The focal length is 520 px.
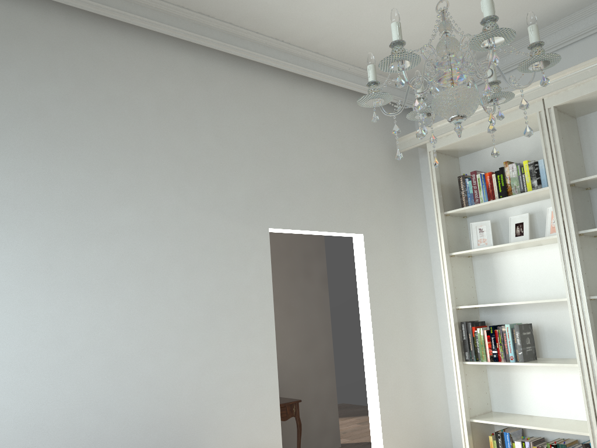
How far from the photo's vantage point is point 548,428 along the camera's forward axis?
131 inches

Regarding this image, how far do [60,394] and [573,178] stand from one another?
3315mm

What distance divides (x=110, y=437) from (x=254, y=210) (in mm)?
1586

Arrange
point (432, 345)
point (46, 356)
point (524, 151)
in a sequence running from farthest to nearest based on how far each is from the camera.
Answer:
point (432, 345), point (524, 151), point (46, 356)

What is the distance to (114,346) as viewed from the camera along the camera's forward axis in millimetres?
2744

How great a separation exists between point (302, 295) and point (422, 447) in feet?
6.85

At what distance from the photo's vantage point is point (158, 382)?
9.36 ft

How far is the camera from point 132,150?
3012 millimetres

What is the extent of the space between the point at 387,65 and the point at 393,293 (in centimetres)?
286

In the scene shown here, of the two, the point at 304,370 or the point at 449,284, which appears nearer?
the point at 449,284

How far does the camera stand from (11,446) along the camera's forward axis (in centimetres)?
238

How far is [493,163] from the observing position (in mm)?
4120

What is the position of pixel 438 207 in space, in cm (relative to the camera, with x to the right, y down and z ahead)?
(109, -13, 405)

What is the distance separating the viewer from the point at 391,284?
4159mm

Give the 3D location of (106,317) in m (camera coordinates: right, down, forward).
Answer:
(-1.02, 0.50, 2.75)

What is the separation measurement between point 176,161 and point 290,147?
0.92 metres

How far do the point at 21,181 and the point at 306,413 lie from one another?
3.82 metres

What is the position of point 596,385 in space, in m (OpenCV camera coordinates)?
(1.78, 0.97, 3.09)

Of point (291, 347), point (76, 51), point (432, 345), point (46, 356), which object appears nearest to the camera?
point (46, 356)

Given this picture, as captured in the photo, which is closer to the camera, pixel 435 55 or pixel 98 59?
pixel 435 55

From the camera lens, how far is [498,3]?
3.43m

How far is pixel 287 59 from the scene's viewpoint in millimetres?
3760
